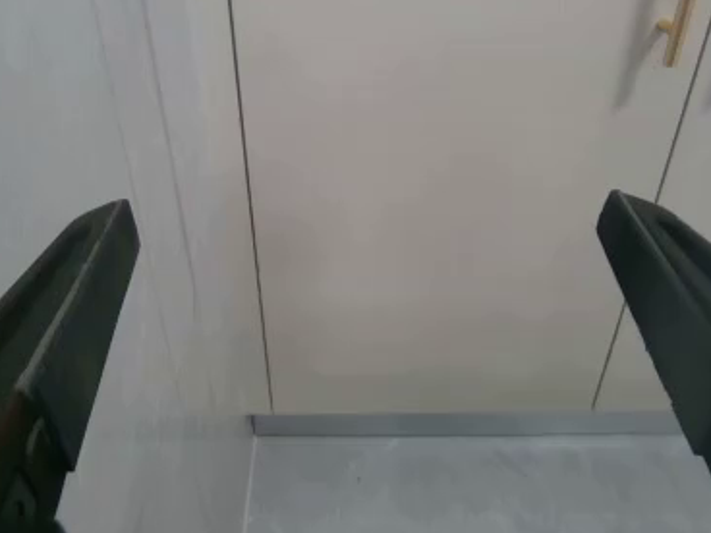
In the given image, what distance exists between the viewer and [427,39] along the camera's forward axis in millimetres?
528

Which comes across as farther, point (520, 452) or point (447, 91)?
point (520, 452)

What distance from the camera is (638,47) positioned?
0.54 meters

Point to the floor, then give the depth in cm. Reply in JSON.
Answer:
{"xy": [482, 508], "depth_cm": 77.9}

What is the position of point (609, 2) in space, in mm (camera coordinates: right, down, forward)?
(210, -218, 520)

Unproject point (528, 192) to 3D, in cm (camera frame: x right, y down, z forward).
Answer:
(17.0, -7.4, 62.6)

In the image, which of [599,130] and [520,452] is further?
[520,452]

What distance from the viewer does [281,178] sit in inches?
23.62

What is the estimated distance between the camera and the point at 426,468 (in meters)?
0.81

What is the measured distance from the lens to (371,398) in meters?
0.80

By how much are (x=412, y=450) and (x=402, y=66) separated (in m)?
0.51

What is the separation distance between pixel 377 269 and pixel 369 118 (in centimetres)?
17.2

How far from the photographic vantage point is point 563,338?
754 millimetres

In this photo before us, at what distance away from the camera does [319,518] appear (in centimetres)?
74.5

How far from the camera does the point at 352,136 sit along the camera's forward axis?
578mm

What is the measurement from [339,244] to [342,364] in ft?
0.58

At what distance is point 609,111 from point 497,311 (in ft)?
0.82
